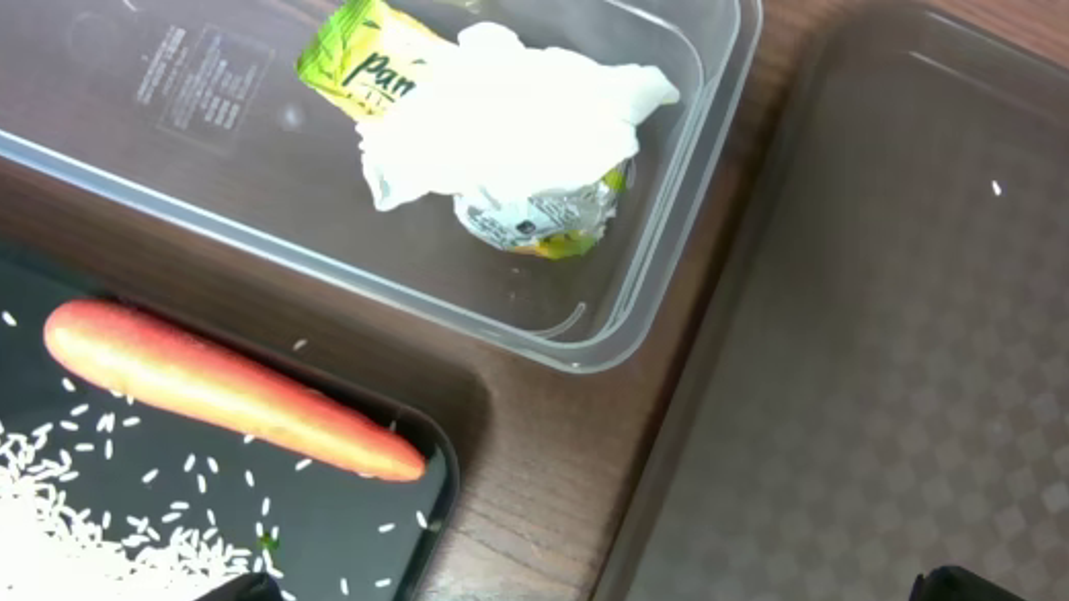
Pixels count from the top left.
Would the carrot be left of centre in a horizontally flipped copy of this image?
No.
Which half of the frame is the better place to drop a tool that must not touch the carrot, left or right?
Right.
